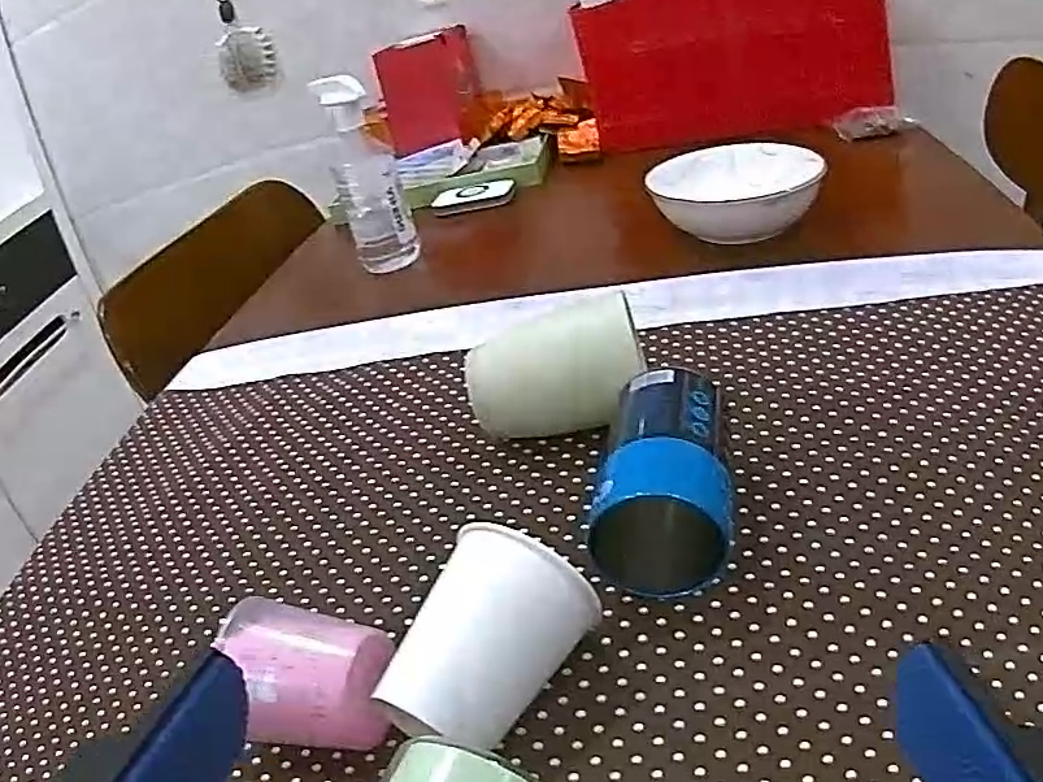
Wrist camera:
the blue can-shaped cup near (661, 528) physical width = 0.062 metres.
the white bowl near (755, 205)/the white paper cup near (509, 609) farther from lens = The white bowl.
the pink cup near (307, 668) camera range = 0.316 metres.
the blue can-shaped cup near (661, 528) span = 0.120 metres.
